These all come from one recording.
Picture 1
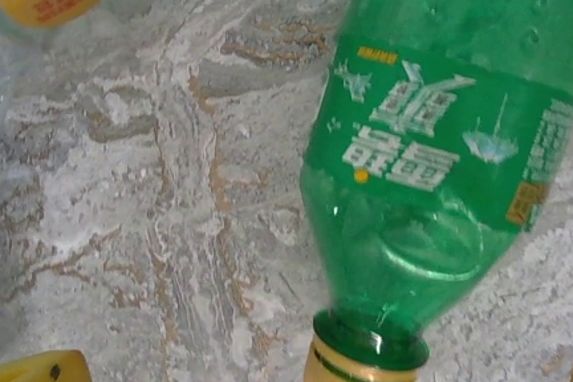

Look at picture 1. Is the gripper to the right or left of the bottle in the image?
left
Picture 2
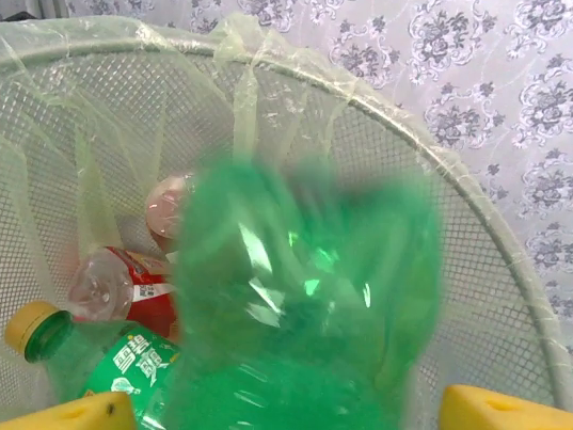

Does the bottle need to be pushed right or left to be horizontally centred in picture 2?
right
